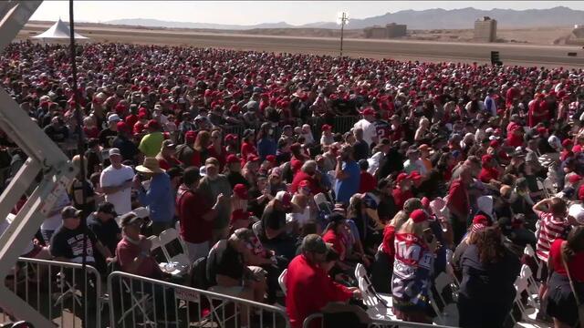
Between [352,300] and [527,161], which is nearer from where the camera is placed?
[352,300]

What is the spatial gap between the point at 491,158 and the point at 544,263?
11.9 feet

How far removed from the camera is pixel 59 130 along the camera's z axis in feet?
39.6

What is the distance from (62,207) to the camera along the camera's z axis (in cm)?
758

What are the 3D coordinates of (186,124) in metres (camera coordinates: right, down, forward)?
(-2.09, -0.79, 13.48)

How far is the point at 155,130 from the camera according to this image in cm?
1108

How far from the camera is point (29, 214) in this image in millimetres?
3934

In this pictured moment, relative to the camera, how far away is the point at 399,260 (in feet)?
20.1

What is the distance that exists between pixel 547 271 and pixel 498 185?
3.18 meters

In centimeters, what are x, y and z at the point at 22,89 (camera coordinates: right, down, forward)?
(-695, -192, 1752)

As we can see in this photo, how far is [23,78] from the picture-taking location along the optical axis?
20.9 meters

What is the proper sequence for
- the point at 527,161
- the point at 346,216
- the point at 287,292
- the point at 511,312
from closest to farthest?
the point at 287,292 < the point at 511,312 < the point at 346,216 < the point at 527,161

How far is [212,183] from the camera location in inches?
322

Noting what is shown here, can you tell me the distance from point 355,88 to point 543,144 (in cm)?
953

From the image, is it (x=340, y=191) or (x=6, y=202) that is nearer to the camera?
(x=6, y=202)

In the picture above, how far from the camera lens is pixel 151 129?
36.1ft

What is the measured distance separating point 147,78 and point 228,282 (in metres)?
18.4

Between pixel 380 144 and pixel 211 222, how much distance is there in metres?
4.81

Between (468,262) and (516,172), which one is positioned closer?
(468,262)

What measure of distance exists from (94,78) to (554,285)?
65.9 ft

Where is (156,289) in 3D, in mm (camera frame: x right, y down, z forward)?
(-1208, 1119, 6062)

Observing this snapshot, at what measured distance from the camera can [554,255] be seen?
6.36 meters

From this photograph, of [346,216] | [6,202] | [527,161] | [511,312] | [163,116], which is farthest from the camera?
[163,116]
